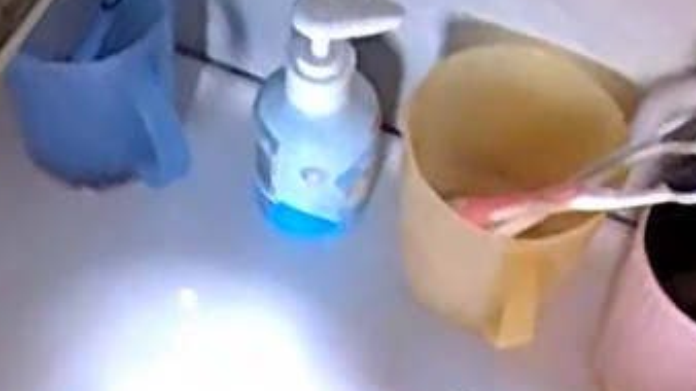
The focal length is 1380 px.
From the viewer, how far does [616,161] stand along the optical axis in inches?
21.13

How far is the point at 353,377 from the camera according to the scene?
665 millimetres

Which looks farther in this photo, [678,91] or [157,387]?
[157,387]

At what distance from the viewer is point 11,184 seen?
63.7cm

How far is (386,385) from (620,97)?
0.608ft

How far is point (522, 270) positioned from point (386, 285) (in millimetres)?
141

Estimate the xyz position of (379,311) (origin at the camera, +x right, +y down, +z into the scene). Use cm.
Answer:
(1.5, 5.6, 66.0)

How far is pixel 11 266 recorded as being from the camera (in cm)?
64.6

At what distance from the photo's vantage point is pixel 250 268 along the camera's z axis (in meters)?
0.659

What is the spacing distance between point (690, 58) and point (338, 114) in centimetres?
14.2

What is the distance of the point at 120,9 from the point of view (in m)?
0.605

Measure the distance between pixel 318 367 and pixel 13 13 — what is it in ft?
0.845

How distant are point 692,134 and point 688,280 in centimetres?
8.4

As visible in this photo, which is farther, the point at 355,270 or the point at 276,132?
the point at 355,270

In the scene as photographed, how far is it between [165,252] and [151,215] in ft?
0.065

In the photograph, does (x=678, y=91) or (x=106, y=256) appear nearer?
(x=678, y=91)

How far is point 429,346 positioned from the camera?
657mm

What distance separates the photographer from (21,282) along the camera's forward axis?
64.9cm

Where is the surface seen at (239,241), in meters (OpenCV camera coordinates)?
(-0.052, 0.022, 0.657)

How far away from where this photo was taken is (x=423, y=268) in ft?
1.856

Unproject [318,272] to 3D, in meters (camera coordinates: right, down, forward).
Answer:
(-0.014, 0.037, 0.658)
